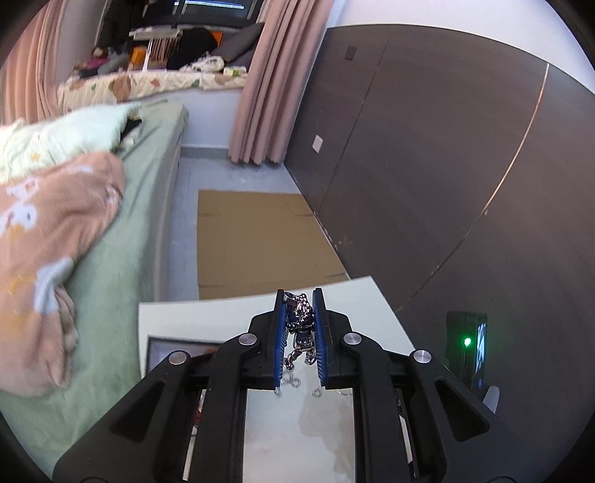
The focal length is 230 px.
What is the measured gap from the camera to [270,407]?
0.240 meters

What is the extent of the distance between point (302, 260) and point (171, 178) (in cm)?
74.4

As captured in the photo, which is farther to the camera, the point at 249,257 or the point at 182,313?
the point at 249,257

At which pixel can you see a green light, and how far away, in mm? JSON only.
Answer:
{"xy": [467, 342], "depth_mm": 128}

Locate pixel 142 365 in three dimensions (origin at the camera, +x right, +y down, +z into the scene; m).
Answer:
(-0.209, 0.171, 0.221)

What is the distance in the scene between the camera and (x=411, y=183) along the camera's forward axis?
0.761m

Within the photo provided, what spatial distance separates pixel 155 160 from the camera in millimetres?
602

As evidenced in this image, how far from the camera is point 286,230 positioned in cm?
123.4

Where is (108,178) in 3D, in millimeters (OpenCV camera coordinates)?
(-450, -142, 390)

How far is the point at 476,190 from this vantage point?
0.527m

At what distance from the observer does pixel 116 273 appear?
305mm

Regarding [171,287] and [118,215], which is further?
[171,287]

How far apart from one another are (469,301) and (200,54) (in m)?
2.268

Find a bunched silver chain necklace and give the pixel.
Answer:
[302,320]

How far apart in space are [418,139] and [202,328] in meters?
0.873

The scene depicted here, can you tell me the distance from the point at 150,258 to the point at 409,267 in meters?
0.826

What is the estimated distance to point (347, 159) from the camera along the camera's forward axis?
109.4 cm

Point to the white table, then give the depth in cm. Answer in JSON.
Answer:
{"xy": [208, 316], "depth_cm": 31.5}

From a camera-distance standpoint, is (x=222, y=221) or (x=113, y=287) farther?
(x=222, y=221)

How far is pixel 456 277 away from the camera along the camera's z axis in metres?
0.597
